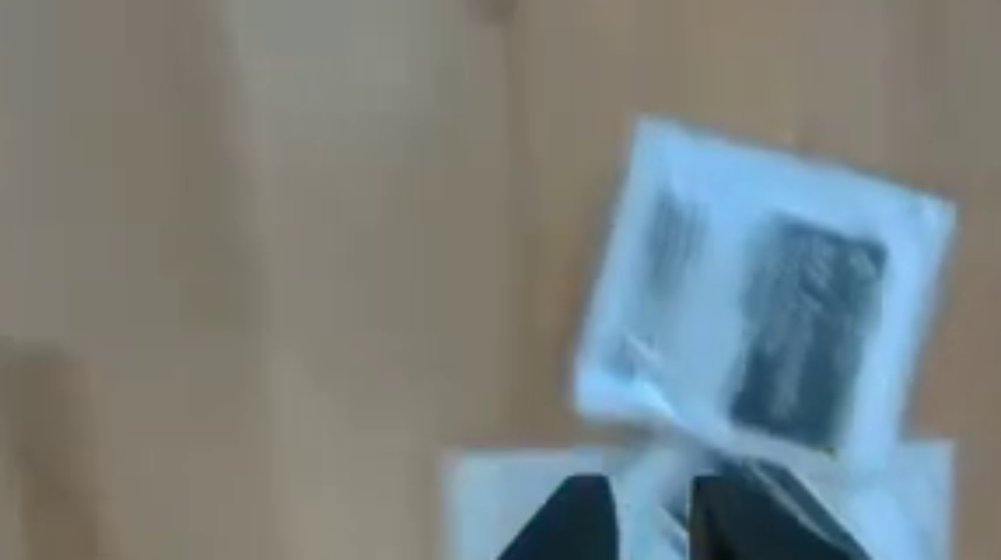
Q: To grasp the white printed packet located at (757, 327), what opening width is needed? [centimeters]
A: 6
